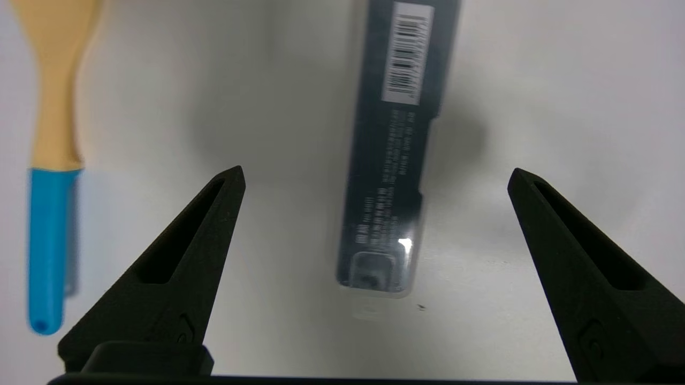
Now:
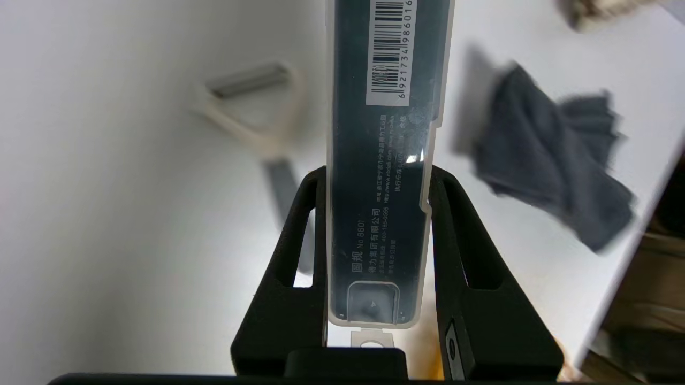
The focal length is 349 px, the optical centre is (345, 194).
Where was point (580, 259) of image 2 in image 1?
out of view
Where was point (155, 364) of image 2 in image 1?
out of view
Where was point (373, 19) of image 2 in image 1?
moved
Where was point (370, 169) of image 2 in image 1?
moved
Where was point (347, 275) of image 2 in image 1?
moved
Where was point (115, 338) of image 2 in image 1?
out of view
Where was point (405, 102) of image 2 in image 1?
moved
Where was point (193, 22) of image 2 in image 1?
out of view
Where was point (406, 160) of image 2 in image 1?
moved
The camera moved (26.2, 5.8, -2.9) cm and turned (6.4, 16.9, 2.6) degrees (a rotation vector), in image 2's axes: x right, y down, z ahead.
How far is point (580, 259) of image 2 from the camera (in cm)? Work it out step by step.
Same point in image 1: out of view, so can't triangulate
Depth: about 33.4 cm
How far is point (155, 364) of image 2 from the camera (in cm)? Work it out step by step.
Same point in image 1: out of view, so can't triangulate
Depth: about 24.6 cm
